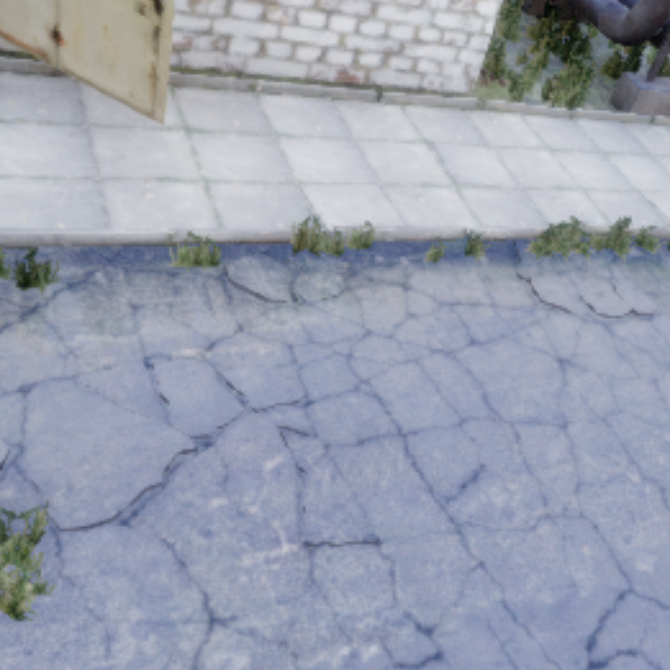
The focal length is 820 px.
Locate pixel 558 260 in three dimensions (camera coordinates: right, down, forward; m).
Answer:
(2.66, -0.88, 9.39)

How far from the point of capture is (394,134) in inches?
427

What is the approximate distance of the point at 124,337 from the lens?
7333 millimetres

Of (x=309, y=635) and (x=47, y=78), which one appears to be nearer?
(x=309, y=635)

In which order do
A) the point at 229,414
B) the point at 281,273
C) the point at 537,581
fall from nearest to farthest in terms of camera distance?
the point at 537,581, the point at 229,414, the point at 281,273

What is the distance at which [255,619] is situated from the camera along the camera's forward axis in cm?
567

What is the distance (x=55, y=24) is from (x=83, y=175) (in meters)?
1.65

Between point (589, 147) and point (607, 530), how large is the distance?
7105 millimetres

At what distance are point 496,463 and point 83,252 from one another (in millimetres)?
4125

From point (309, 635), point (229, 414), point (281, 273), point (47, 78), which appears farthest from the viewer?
point (47, 78)

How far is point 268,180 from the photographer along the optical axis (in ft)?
31.0

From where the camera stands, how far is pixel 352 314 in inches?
317

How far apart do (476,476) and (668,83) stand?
945 centimetres

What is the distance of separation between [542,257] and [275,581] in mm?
5154

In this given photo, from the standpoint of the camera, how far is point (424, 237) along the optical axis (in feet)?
30.0

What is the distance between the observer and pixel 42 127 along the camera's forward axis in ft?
30.7

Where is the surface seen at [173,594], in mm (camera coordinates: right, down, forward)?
(-960, 1656, 5730)

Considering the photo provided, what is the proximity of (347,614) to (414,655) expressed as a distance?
1.73 ft

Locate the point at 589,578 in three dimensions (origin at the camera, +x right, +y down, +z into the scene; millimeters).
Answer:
(2001, 1919, 6237)

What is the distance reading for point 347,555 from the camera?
6.10 metres

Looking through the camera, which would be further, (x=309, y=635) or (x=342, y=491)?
(x=342, y=491)

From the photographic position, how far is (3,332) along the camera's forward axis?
23.5ft

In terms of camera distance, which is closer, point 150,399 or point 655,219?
point 150,399
